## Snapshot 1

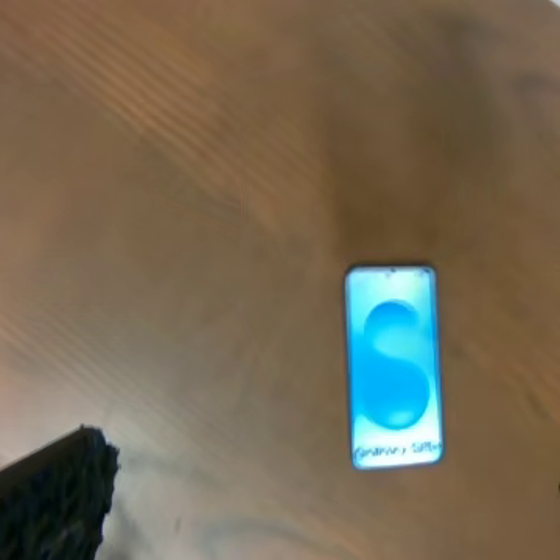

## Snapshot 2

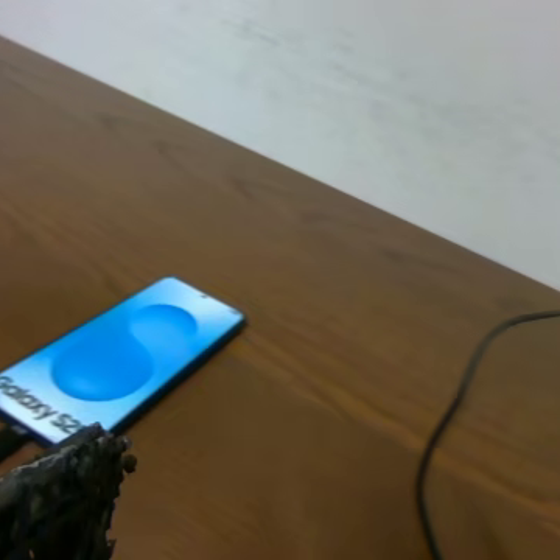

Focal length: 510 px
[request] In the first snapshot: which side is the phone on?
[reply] right
